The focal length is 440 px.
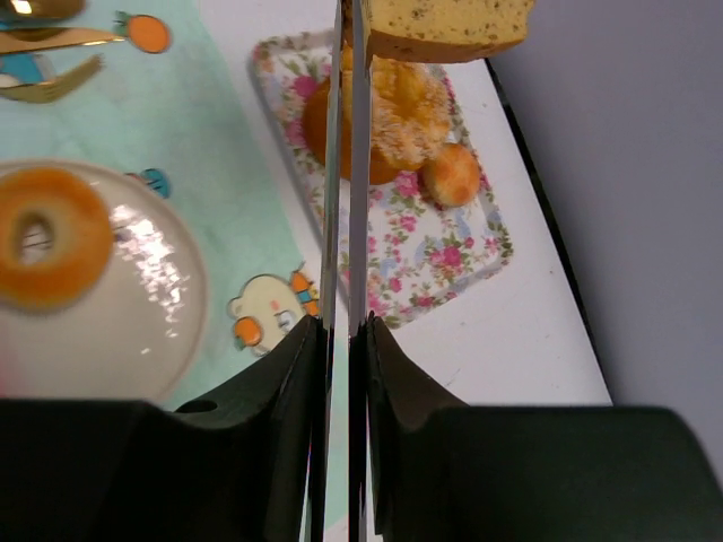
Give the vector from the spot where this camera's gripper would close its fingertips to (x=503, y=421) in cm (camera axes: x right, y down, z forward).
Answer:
(1.7, -0.6, -11.6)

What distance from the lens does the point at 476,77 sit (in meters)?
0.53

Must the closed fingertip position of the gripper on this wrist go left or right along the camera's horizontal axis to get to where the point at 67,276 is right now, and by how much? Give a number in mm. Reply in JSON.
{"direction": "left", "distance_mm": 188}

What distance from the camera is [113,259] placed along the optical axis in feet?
1.10

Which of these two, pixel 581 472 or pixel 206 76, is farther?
pixel 206 76

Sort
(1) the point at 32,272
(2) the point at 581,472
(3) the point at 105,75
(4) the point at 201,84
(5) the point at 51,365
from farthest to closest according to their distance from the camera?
(4) the point at 201,84, (3) the point at 105,75, (5) the point at 51,365, (1) the point at 32,272, (2) the point at 581,472

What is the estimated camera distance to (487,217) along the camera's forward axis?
51.2 centimetres

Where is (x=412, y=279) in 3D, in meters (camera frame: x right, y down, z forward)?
(0.053, 0.002, 0.458)

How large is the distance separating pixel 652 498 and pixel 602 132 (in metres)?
0.55

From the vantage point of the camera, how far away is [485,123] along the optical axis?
0.53m

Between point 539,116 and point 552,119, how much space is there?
0.02 meters

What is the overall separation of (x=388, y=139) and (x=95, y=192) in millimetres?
225

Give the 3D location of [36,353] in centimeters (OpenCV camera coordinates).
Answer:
(-22.9, 5.4, 30.8)

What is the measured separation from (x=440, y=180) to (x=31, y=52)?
0.36 meters

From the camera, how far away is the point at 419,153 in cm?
38.0

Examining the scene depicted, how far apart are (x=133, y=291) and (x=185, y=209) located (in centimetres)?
7.9

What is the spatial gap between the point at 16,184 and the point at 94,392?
5.98 inches

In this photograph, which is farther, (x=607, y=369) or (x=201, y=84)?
(x=607, y=369)

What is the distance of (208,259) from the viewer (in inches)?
14.60

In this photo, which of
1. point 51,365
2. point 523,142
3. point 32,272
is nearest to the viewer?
point 32,272

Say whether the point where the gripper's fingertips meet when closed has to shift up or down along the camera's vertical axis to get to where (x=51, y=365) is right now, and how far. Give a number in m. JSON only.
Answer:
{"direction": "down", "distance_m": 0.046}

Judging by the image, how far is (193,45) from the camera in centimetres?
38.4

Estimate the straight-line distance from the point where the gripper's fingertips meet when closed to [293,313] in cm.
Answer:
25.7

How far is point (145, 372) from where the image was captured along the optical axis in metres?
0.34

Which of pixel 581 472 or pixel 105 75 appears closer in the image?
pixel 581 472

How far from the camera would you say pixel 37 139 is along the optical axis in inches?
12.75

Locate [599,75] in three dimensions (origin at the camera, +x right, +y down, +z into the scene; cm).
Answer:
(25.2, -21.5, 46.5)
